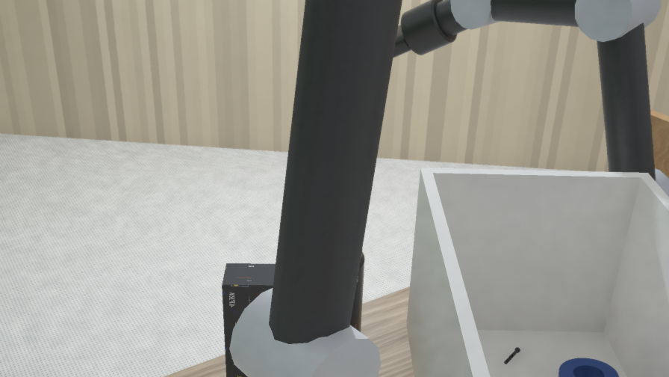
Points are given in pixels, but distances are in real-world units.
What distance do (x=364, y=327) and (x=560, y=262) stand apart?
25.1 cm

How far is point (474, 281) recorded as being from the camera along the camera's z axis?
90.5cm

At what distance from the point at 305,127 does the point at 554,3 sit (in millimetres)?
573

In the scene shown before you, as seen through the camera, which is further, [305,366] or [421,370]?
[421,370]

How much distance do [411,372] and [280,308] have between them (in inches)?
13.89

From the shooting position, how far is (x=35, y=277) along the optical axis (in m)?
2.404

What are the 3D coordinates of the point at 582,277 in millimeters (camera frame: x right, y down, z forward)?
(299, 108, 904)

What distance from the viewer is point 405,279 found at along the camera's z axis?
2452 millimetres

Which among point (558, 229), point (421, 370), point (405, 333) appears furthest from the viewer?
point (405, 333)

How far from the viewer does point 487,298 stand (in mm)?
917

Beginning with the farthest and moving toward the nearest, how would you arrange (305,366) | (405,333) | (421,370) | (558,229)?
(405,333), (558,229), (421,370), (305,366)

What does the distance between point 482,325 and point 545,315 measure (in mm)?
78

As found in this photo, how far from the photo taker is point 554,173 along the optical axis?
2.768 ft

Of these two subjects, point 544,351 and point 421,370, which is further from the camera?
point 544,351

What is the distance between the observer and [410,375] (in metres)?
0.865

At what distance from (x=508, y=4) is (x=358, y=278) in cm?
45.4

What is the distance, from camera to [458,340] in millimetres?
600

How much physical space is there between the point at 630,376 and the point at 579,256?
0.146 metres

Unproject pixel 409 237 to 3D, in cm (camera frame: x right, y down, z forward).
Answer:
(26.9, 17.6, 268.9)

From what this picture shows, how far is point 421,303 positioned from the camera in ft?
2.676

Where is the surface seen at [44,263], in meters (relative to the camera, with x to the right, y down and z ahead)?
(-0.958, 0.248, 2.474)

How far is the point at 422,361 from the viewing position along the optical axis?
79.5cm
